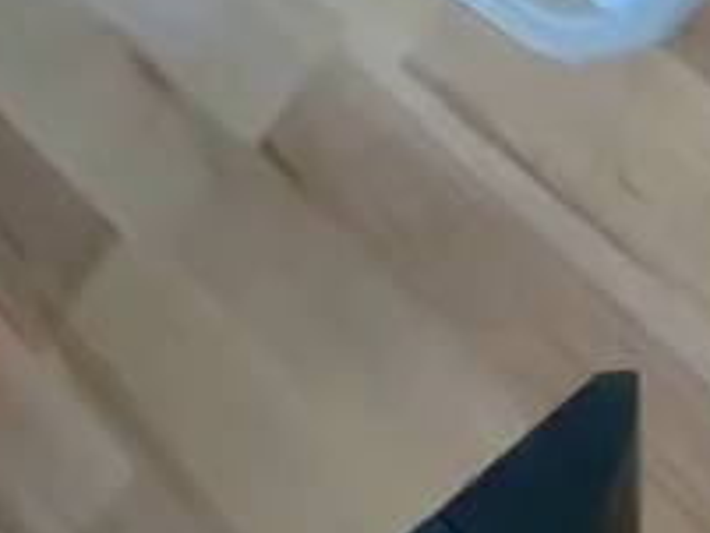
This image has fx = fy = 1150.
what depth is pixel column 400, row 153 at

Approx. 31.5 centimeters

Can you tell how far pixel column 30, row 358 is from the camera?

Approx. 37.0 centimeters

Is pixel column 365, row 407 nearer the camera than pixel column 164, row 40 is?

Yes

Depth of pixel column 178, row 270 from the viewer?

Approx. 34.7 centimeters

Judging by depth only, is pixel column 93, row 340 nearer to the viewer than pixel column 393, row 435?

No

Can you estimate how far pixel column 365, row 407 is from pixel column 393, row 435?

Approx. 1.1 centimeters

Next, the distance between pixel column 400, row 153 and pixel column 93, row 340.

Approx. 10.8 centimeters

